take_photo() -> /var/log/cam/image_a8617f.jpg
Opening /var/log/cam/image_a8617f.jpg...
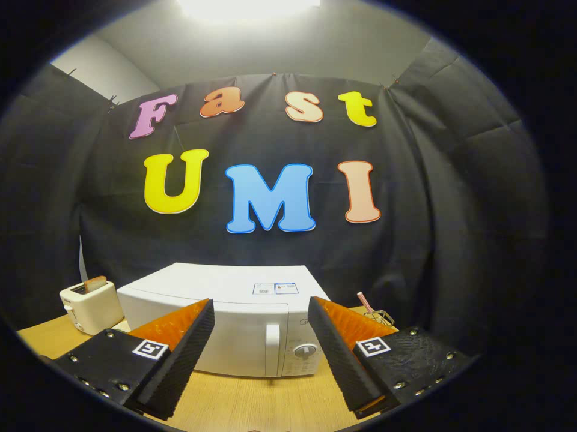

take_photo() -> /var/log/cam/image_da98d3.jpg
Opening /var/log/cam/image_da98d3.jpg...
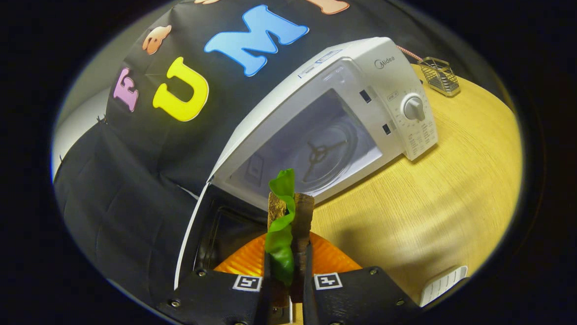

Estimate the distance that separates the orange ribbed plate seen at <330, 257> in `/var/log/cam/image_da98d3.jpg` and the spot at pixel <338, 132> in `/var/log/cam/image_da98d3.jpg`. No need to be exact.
Roughly 34 centimeters in a straight line.

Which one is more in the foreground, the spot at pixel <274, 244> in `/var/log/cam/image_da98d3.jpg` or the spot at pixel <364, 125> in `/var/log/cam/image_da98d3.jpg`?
Closer: the spot at pixel <274, 244> in `/var/log/cam/image_da98d3.jpg`

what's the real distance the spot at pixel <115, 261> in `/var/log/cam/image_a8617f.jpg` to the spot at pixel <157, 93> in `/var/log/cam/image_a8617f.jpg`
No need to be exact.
Around 117 centimeters, point to point.

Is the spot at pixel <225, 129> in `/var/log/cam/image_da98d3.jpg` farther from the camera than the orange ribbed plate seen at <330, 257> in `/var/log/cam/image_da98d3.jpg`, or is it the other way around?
The spot at pixel <225, 129> in `/var/log/cam/image_da98d3.jpg` is deeper.

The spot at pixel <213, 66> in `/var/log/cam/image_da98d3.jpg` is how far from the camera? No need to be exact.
Its depth is about 50 centimeters.

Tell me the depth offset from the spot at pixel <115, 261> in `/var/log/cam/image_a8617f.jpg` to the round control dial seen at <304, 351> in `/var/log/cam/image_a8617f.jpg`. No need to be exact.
Just about -37 centimeters.

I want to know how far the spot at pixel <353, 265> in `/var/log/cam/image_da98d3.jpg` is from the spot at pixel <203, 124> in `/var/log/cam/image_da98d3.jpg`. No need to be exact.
Approximately 79 centimeters.

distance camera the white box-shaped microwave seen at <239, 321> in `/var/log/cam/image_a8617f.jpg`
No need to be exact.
Maybe 25 centimeters.

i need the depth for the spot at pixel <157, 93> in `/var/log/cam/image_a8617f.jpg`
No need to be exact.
The depth is 79 centimeters.

